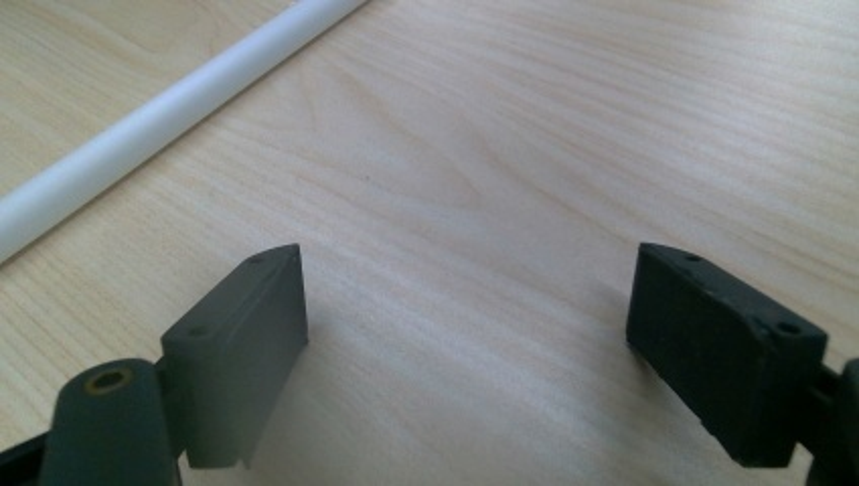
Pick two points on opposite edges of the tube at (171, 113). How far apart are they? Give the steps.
Actual size: about 1.3 cm
Edges: (159, 96), (184, 132)
Apparent size = sqrt((184 - 159)^2 + (132 - 96)^2) = 44 px
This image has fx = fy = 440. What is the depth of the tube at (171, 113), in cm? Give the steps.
Distance = focal length * actual size / apparent size = 440 * 1.3 / 44 = 13.0 cm
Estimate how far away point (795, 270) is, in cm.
11.3
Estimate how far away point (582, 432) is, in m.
0.095
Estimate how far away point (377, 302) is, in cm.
10.9
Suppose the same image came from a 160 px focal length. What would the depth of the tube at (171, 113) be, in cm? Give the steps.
Distance = focal length * actual size / apparent size = 160 * 1.3 / 44 = 4.7 cm
